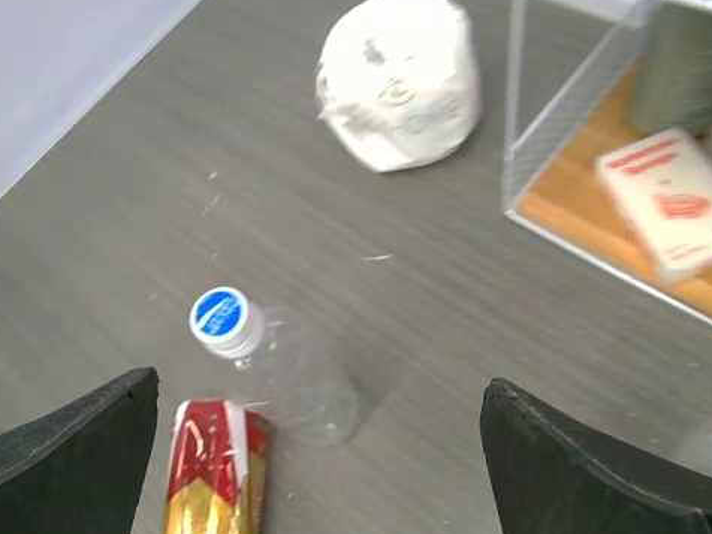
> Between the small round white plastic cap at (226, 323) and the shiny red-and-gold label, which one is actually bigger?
shiny red-and-gold label
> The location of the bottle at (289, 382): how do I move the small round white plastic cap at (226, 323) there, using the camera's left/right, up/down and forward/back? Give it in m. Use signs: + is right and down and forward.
(0.027, 0.033, 0.046)
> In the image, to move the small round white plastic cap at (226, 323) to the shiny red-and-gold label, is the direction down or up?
down
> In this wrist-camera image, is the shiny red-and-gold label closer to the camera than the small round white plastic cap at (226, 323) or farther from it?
farther
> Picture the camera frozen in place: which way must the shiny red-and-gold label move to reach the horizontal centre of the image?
right
